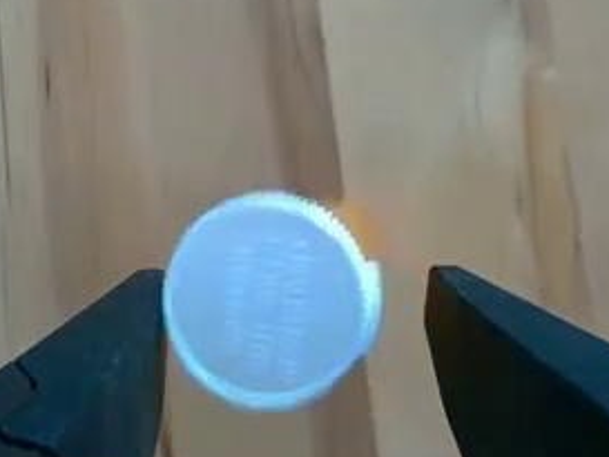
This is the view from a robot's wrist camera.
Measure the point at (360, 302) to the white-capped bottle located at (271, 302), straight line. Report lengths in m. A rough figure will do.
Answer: 0.01 m
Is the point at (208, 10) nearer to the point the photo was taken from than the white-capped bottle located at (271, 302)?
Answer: no
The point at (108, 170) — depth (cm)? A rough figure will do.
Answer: 16 cm
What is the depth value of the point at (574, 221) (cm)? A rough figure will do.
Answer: 14 cm
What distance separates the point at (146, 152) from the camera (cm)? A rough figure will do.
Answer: 16 cm
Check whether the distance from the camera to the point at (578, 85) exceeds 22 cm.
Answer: no
